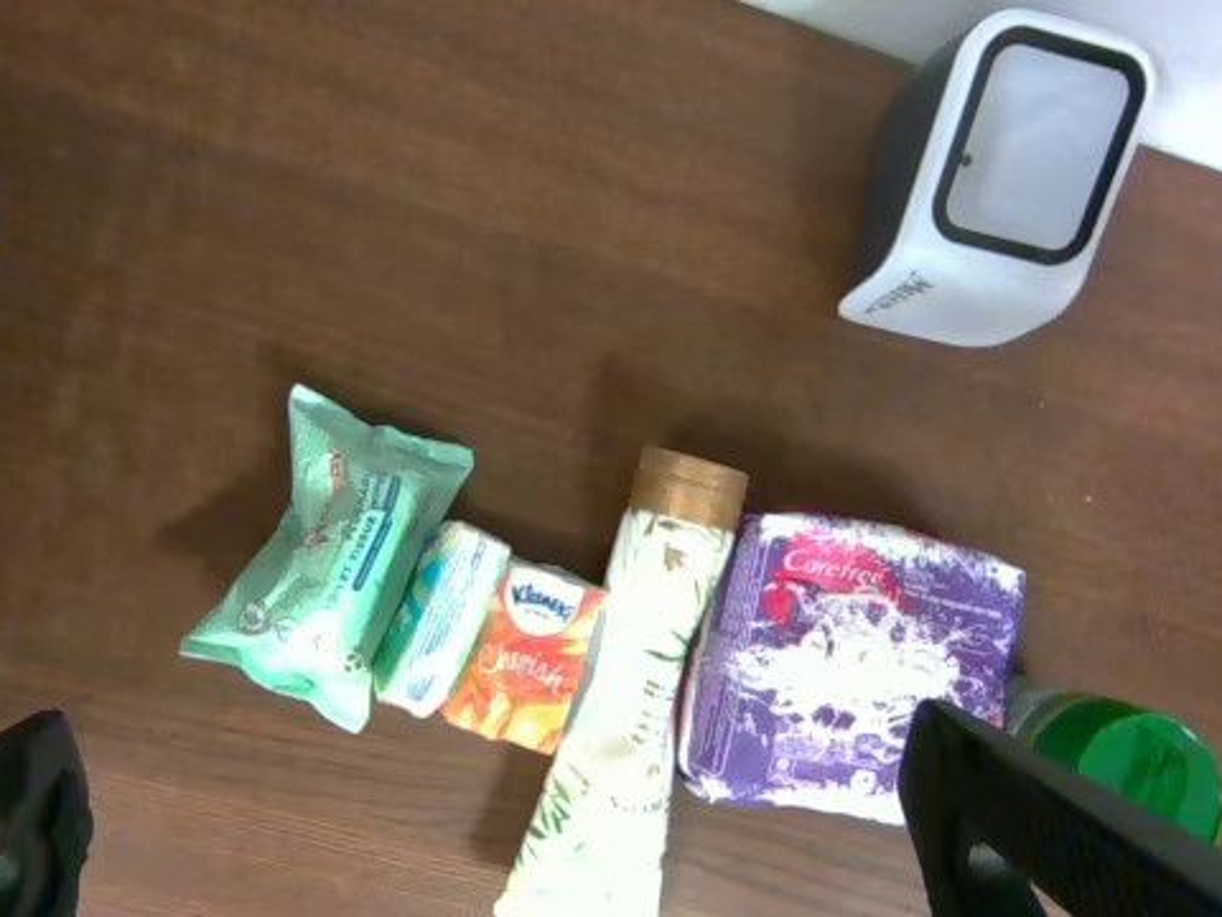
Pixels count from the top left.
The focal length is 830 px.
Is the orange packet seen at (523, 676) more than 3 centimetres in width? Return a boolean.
True
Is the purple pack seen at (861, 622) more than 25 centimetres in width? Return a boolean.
False
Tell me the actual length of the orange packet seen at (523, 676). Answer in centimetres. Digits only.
7.4
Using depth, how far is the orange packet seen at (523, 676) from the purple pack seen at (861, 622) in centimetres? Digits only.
14.0
